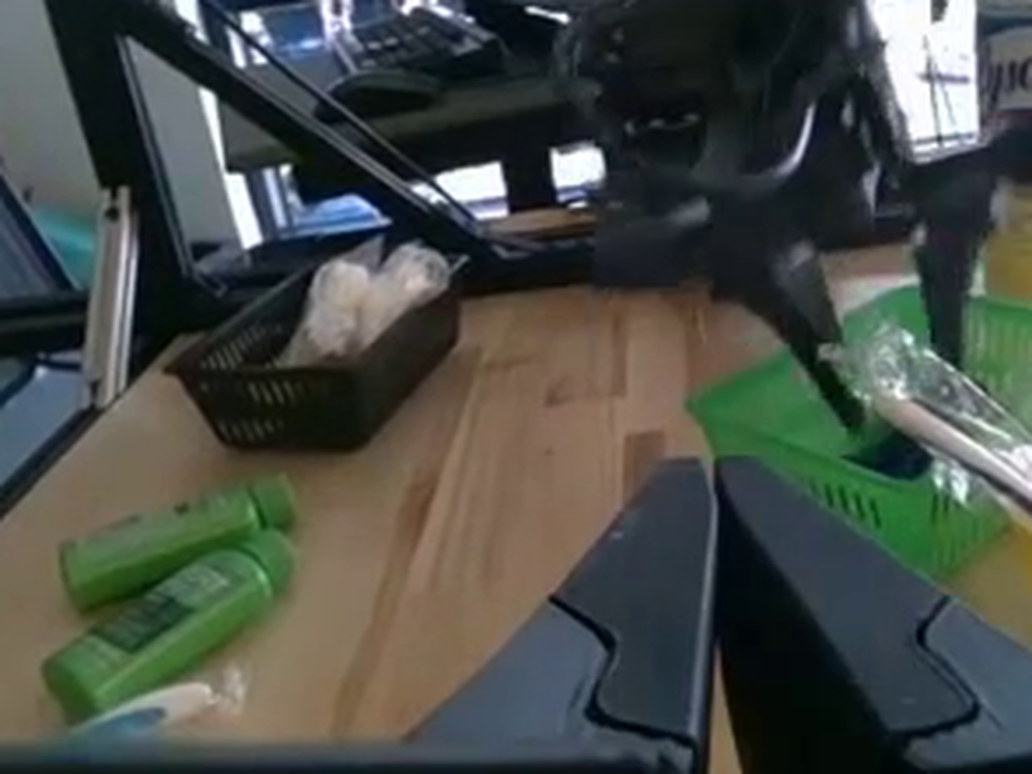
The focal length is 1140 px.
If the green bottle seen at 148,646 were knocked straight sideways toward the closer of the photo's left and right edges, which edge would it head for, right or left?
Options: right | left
left
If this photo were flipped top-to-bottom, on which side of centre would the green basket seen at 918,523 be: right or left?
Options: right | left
right
